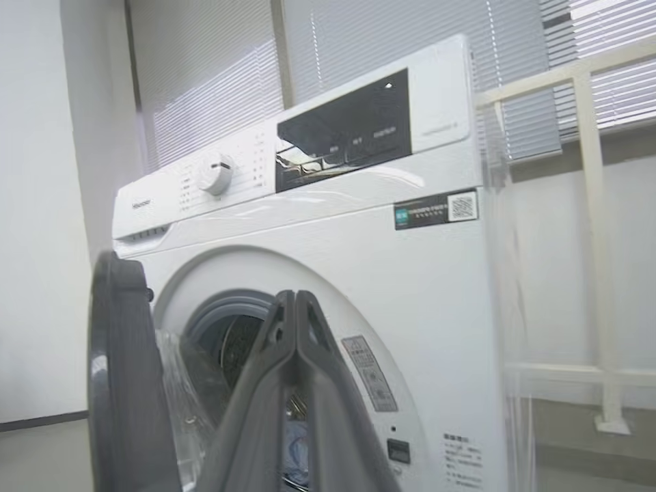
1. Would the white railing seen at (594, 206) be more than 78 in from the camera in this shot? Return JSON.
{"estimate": false}
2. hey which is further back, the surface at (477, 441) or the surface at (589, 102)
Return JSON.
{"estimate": "surface at (589, 102)"}
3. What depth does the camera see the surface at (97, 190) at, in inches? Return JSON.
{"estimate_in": 58.3}
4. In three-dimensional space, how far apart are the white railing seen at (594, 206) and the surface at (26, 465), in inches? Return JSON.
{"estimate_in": 77.8}
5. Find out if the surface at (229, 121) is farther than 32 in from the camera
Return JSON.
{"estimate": true}
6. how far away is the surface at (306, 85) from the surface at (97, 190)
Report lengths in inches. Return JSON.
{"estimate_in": 43.3}
